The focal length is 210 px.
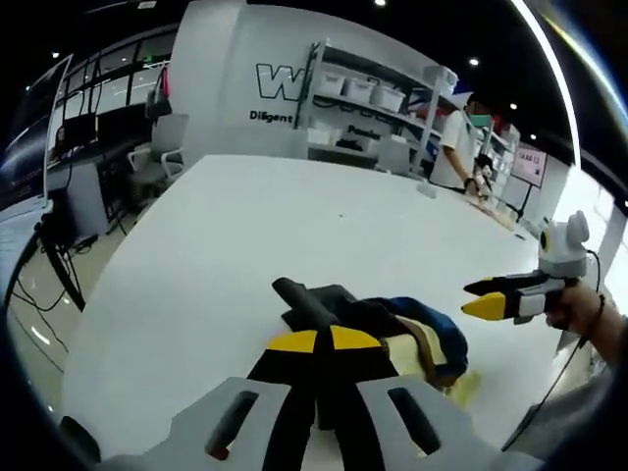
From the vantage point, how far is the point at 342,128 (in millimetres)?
2515

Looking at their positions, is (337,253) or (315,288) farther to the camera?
(337,253)

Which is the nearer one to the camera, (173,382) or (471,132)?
(173,382)

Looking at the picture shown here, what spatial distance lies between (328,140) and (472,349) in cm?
213.1

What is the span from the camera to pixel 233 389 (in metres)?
0.050

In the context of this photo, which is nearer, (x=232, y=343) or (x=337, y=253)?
(x=232, y=343)

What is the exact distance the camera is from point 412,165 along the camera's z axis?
2.370 meters

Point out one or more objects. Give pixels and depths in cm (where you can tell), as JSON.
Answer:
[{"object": "long light strip", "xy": [555, 69]}, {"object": "white table", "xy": [295, 225], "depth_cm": 43.5}, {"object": "shelves", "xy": [378, 103], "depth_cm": 183.8}]

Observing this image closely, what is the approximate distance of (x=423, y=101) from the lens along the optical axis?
8.167 ft

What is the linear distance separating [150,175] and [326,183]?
1.641 meters

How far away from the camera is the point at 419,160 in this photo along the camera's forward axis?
231.8 centimetres

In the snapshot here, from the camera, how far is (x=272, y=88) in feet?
6.591

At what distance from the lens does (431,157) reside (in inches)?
117.29

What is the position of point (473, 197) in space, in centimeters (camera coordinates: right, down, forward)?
(130.4, -31.7, 137.9)

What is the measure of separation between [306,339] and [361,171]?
1.036 metres

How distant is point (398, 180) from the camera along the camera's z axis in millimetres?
1076

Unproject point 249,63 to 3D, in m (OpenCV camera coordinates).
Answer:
(-0.814, -2.034, 1.732)

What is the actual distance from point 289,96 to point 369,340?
8.890ft
